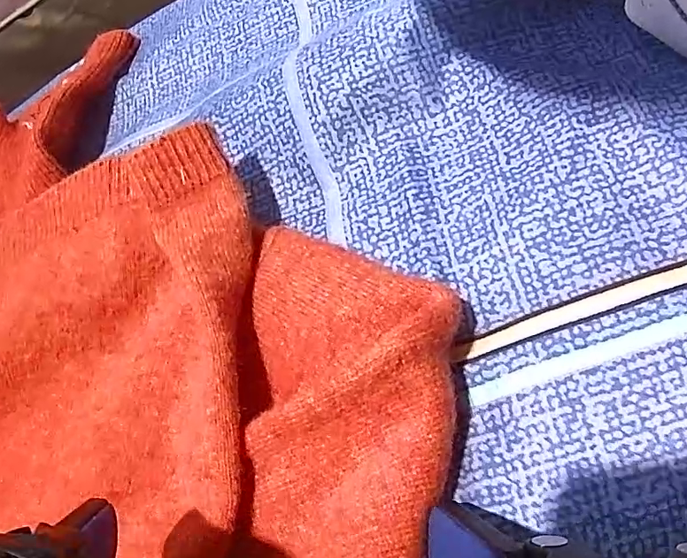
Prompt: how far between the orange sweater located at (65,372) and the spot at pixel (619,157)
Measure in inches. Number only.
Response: 7.4

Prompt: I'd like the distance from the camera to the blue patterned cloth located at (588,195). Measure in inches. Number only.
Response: 6.7

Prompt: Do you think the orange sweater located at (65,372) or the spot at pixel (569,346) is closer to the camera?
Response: spot at pixel (569,346)

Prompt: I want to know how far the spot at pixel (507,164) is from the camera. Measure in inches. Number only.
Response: 7.3

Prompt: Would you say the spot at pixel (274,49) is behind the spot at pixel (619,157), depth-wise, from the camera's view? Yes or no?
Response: Yes

